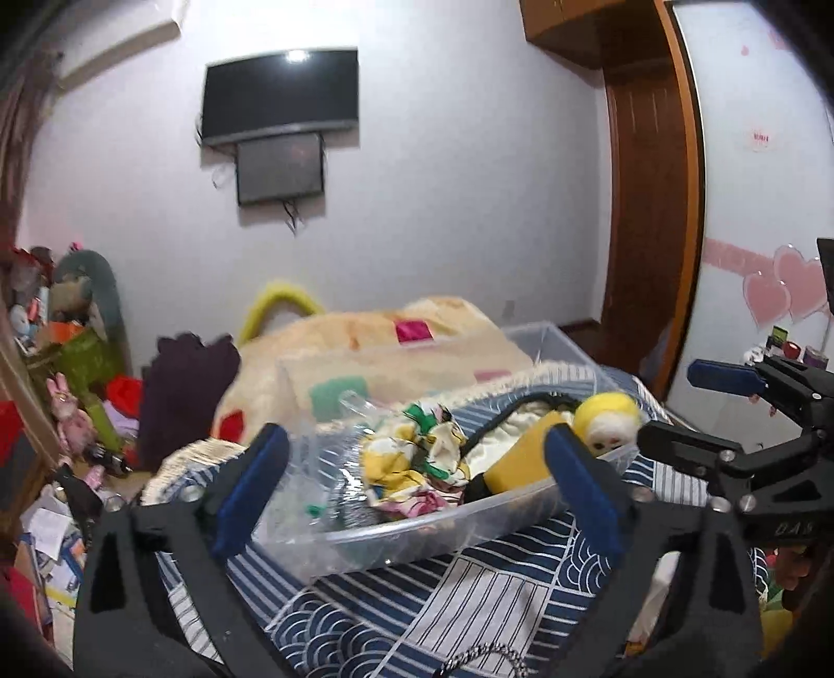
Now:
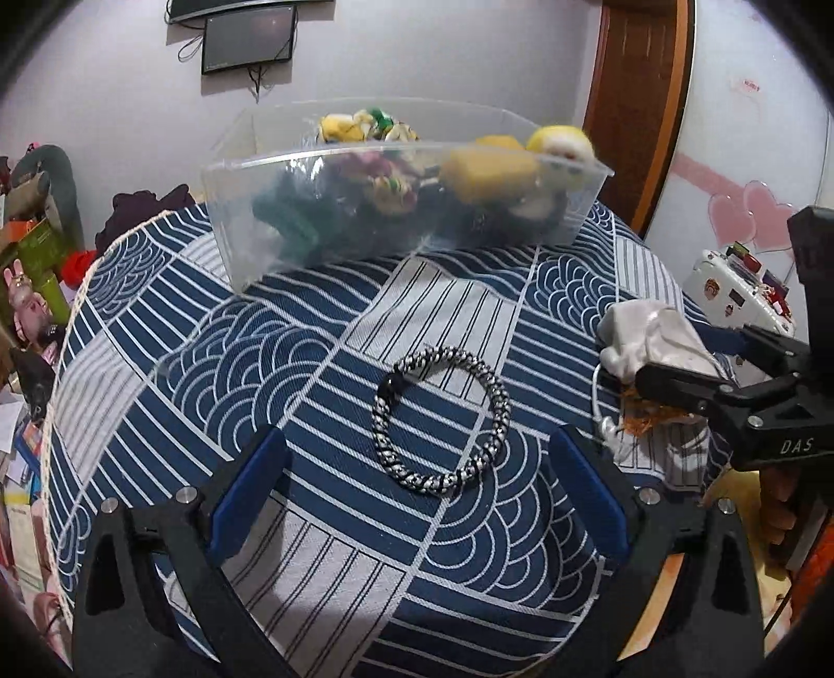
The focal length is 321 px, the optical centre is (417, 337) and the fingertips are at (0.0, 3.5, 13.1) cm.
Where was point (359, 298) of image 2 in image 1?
[415, 601]
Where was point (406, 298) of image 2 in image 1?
[454, 598]
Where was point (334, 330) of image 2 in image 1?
[397, 630]
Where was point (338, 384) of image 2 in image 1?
[402, 666]
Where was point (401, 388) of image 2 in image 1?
[449, 671]
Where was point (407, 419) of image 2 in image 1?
out of view
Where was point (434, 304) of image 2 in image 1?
[478, 603]
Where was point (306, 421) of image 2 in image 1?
out of view
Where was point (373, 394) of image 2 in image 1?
[429, 675]
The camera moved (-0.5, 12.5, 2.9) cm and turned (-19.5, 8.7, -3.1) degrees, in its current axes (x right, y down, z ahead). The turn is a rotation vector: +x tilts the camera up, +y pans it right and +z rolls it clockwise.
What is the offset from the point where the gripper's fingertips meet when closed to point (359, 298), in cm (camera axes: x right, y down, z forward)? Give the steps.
Same point in image 1: (415, 601)
Lens distortion: too large to triangulate
Depth by eye ≈ 16.3 cm
Right of the camera = (x - centre x) * depth / focal length = (359 - 417) * 16.3 / 321 = -2.9 cm
Down from the camera = (y - centre y) * depth / focal length = (298 - 337) * 16.3 / 321 = -2.0 cm
Offset = (right, down, depth) - fingertips = (-2.9, -2.0, 16.3) - (0.0, 3.5, 13.1) = (-2.9, -5.5, 3.2) cm
Between the fingers? no
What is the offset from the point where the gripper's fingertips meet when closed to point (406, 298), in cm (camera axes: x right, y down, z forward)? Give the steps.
Same point in image 1: (454, 598)
Lens distortion: too large to triangulate
Depth by eye ≈ 16.7 cm
Right of the camera = (x - centre x) * depth / focal length = (406 - 417) * 16.7 / 321 = -0.6 cm
Down from the camera = (y - centre y) * depth / focal length = (298 - 337) * 16.7 / 321 = -2.0 cm
Offset = (right, down, depth) - fingertips = (-0.6, -2.0, 16.7) - (0.0, 3.5, 13.1) = (-0.6, -5.5, 3.6) cm
Between the fingers? no
